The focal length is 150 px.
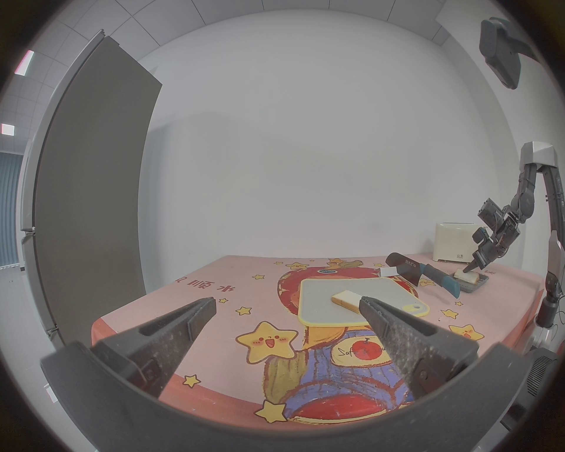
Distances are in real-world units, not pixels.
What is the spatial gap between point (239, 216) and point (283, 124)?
495 millimetres

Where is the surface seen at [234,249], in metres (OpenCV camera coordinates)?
(-0.227, 0.105, 0.712)

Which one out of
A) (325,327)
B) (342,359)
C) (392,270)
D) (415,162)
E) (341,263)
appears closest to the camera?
(342,359)

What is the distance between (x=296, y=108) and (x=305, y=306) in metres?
0.841

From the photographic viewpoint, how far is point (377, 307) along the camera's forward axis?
0.079 meters

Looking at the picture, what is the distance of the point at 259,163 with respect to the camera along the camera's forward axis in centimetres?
69.0

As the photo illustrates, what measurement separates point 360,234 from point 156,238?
1101mm

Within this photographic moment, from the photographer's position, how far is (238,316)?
25.2 centimetres

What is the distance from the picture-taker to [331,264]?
1.911 ft

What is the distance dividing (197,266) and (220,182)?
446 mm

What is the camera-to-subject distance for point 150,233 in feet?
2.474

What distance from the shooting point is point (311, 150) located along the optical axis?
2.192 feet

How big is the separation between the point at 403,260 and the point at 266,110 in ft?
2.841

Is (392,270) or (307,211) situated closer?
(392,270)

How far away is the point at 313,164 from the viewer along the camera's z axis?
26.39 inches

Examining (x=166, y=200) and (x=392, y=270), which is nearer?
(x=392, y=270)

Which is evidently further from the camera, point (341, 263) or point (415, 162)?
point (415, 162)

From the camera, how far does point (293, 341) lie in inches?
7.54

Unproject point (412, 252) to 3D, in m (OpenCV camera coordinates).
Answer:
(0.660, 0.134, 0.641)

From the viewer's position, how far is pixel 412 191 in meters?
0.631

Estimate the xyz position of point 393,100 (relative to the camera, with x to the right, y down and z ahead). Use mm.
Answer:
(637, -724, 609)

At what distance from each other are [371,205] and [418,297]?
487 mm

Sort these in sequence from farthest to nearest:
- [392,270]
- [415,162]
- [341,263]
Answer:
[415,162] → [341,263] → [392,270]
